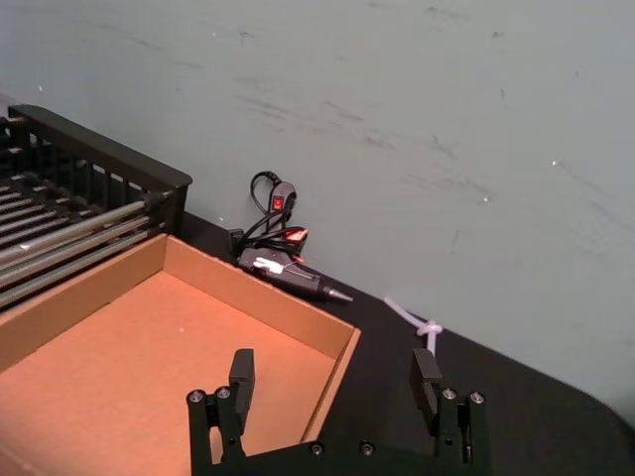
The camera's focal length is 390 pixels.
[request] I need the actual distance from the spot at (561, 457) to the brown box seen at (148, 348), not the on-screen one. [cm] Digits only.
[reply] 34.5
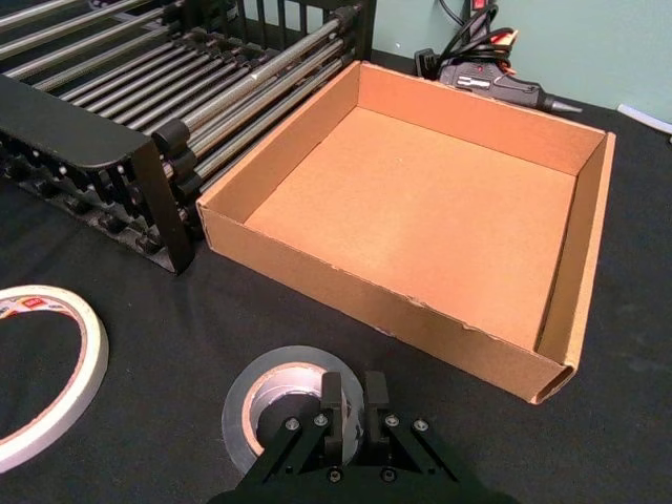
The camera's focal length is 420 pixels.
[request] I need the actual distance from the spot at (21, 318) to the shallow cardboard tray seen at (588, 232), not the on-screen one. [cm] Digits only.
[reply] 31.1
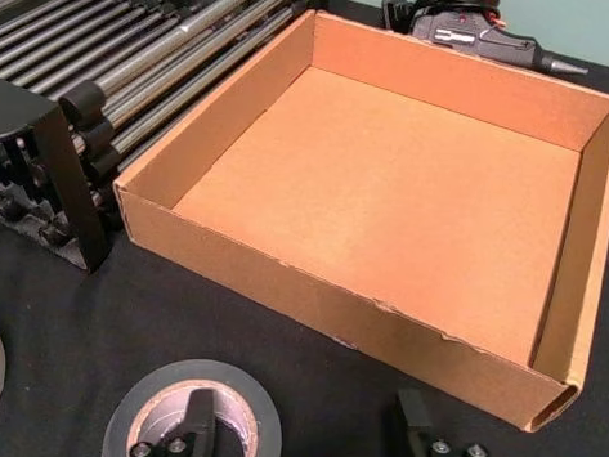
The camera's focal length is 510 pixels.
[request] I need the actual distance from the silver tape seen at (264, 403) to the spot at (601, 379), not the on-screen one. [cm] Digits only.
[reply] 14.5
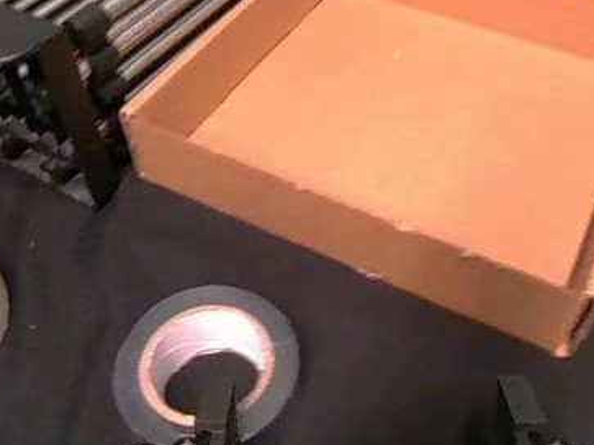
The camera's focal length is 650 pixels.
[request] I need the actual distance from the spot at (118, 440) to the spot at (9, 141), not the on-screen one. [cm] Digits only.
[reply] 15.3
